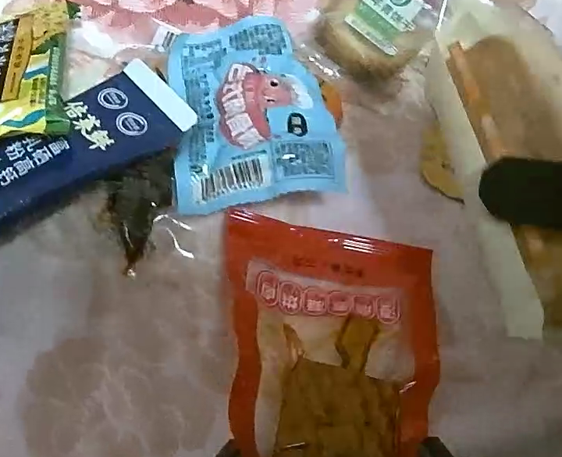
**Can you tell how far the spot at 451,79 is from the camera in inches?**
That's 7.0 in.

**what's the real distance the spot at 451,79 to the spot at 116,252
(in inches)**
The distance is about 5.0 in.

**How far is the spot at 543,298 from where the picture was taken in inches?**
The camera is 5.4 in from the spot at 543,298.

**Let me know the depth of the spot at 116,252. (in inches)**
It's about 7.9 in away.

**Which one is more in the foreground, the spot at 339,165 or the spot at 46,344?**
That would be the spot at 46,344.

